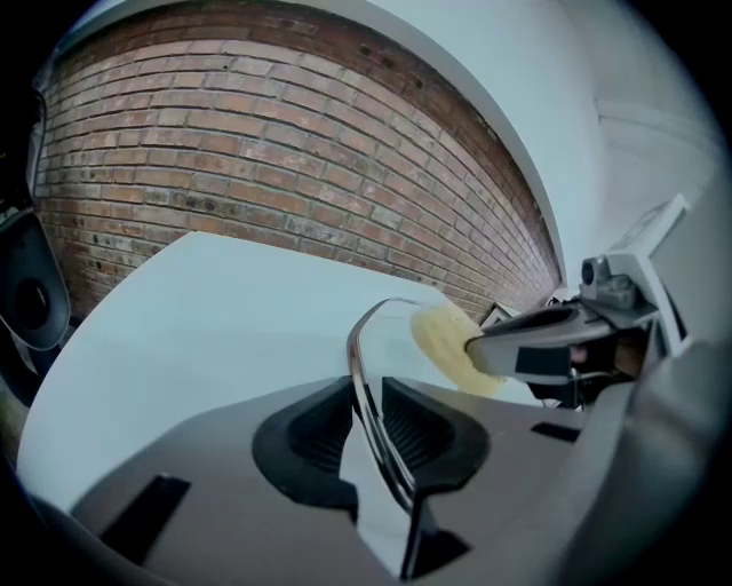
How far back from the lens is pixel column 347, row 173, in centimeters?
Around 45.2 cm.

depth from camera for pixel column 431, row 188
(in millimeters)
About 549 mm from the camera.

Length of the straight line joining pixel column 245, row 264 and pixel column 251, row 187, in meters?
My estimate is 0.283 m.

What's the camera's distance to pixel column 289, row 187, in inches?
Its depth is about 16.8 in.

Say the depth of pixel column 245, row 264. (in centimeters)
That's 28.6 cm.

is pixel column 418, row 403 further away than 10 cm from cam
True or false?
False.

